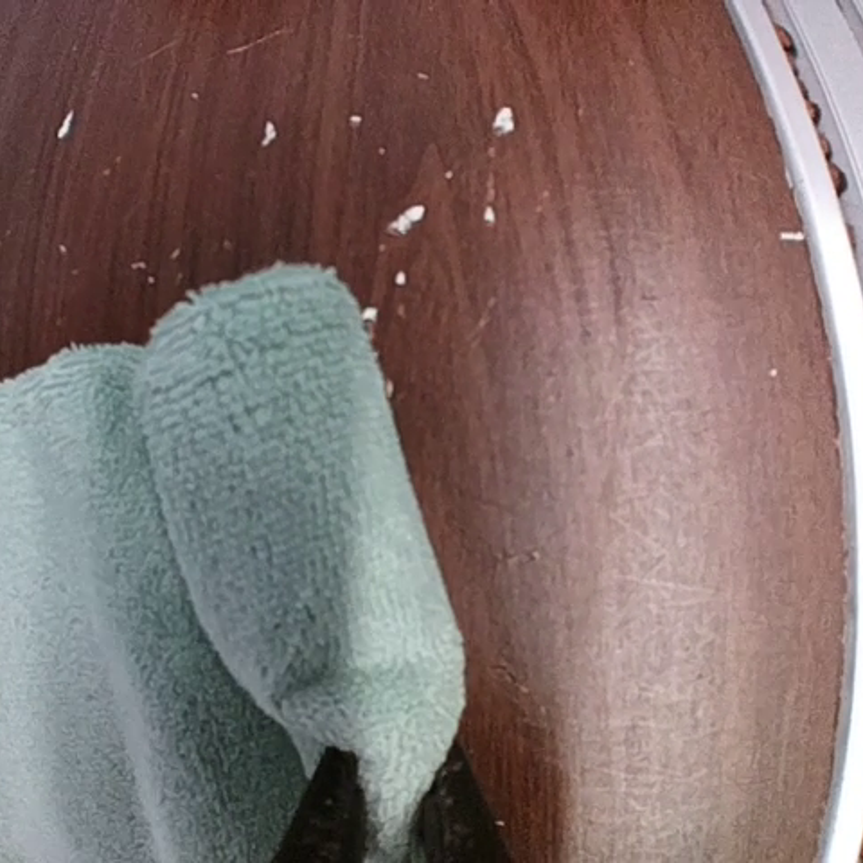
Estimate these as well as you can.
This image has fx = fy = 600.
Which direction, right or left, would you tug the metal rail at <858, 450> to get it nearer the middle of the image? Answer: left
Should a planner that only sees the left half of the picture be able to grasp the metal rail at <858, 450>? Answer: no
